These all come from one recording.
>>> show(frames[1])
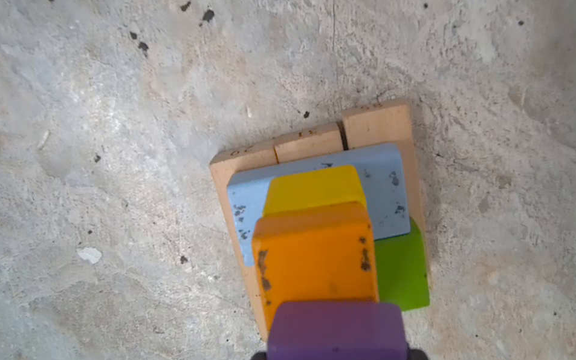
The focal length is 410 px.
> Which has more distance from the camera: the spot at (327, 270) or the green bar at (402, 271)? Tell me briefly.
The green bar at (402, 271), by depth.
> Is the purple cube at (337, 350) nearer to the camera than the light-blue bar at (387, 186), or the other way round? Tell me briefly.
It looks like the purple cube is nearer.
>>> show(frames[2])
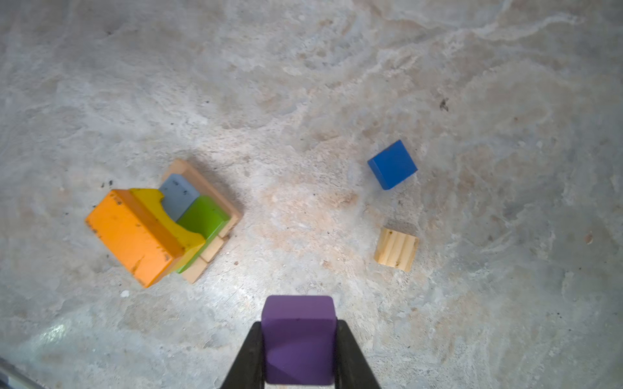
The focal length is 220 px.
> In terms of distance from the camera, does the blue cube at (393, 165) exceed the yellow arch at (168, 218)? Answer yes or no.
Yes
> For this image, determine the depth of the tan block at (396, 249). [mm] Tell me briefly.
Maybe 193 millimetres.
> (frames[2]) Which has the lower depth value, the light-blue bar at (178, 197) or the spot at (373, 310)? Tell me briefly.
The light-blue bar at (178, 197) is in front.
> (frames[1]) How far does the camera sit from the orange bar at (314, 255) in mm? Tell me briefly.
Maybe 98 millimetres.
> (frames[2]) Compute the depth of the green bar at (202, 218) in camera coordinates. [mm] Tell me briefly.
The camera is 182 millimetres from the green bar at (202, 218).
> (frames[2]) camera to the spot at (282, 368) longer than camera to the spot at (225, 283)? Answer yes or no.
No
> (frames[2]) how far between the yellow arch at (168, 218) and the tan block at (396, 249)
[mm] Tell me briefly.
Best guess: 188 millimetres.
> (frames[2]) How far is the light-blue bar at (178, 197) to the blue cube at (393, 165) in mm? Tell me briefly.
About 183 millimetres apart.
